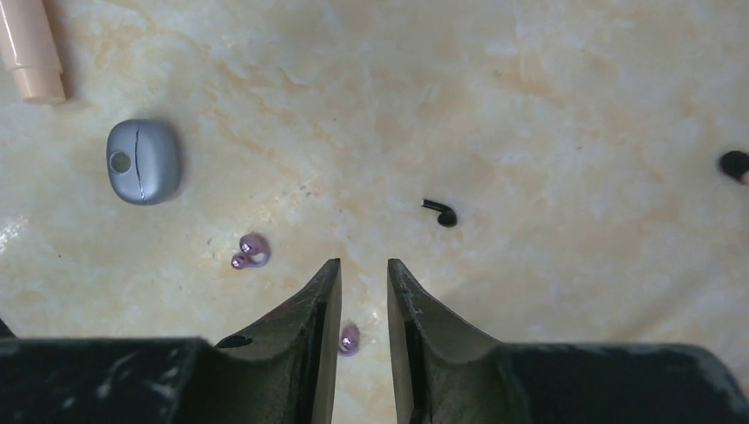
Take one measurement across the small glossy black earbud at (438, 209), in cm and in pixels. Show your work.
Real size ≈ 2.7 cm
Edge pixels: (430, 200), (454, 225)
Apparent size = √((454 - 430)² + (225 - 200)²) = 35 px
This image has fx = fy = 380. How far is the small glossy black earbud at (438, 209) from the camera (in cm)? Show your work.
Depth = focal length × real size / apparent size = 380 × 2.7 / 35 = 29.3 cm
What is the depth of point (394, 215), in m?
0.303
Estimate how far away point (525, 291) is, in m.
0.311
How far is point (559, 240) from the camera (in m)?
0.307
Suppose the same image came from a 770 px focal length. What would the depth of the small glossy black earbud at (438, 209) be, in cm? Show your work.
Depth = focal length × real size / apparent size = 770 × 2.7 / 35 = 59.4 cm
